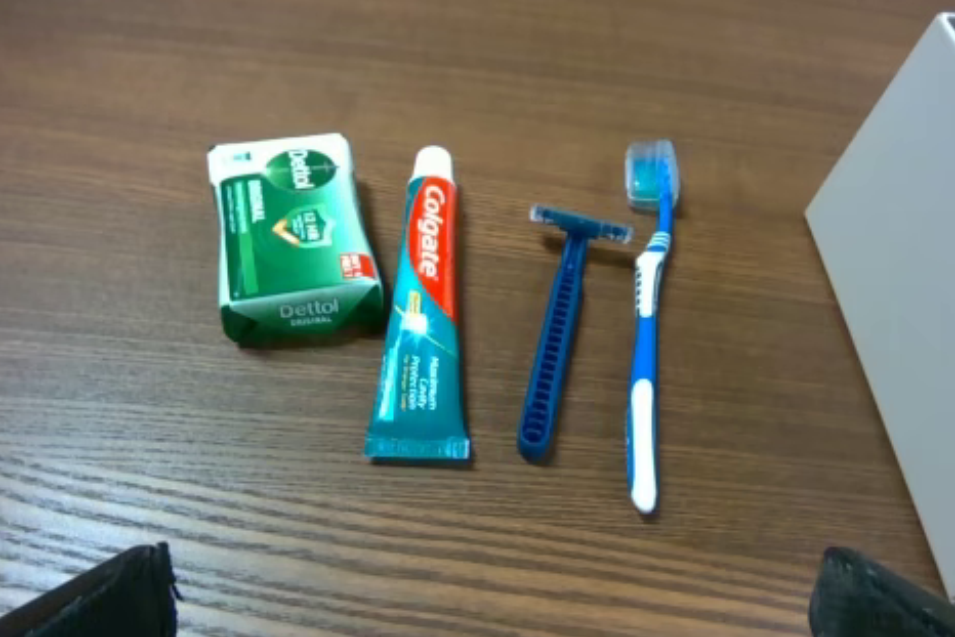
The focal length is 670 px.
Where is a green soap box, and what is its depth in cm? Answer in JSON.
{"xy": [298, 269], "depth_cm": 23.4}
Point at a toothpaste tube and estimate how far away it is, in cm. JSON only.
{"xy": [417, 427], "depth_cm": 22.4}
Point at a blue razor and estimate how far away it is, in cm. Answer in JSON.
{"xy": [585, 228], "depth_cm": 28.4}
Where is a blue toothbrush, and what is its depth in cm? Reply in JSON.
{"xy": [648, 160], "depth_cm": 32.1}
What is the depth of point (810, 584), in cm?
21.6
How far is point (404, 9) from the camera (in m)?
0.397
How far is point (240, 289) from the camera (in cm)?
22.8
